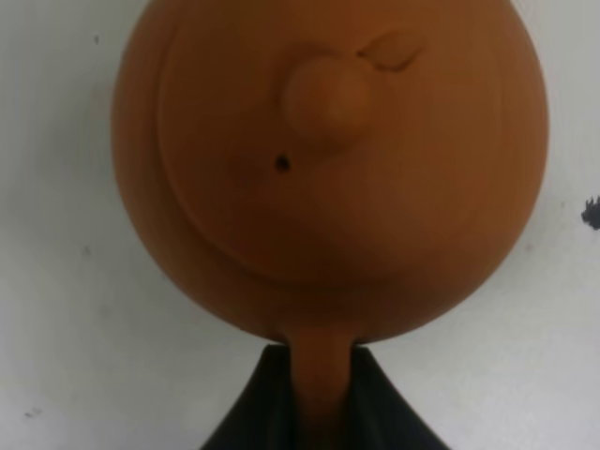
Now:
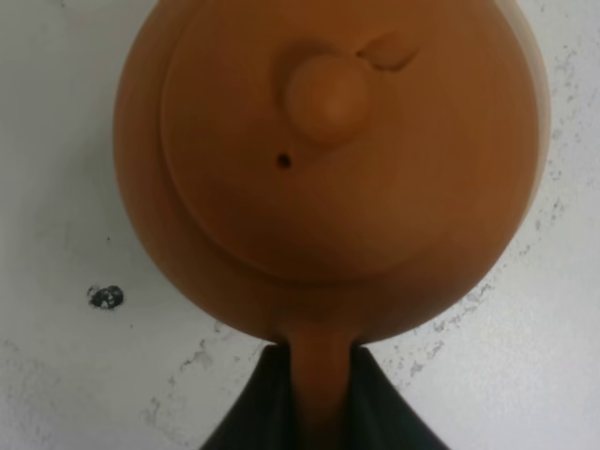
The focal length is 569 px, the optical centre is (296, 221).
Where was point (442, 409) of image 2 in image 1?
out of view
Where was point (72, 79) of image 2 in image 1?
out of view
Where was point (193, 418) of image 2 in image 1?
out of view
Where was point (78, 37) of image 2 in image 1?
out of view
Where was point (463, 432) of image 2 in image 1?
out of view
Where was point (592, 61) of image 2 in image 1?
out of view
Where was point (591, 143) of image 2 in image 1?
out of view
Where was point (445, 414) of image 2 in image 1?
out of view
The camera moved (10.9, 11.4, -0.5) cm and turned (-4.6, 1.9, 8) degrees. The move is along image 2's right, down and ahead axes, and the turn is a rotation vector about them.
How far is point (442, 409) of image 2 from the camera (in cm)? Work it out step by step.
Same point in image 1: out of view, so can't triangulate
Estimated depth ≈ 17.9 cm
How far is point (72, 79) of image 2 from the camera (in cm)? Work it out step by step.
Same point in image 1: out of view, so can't triangulate
Estimated depth ≈ 17.1 cm
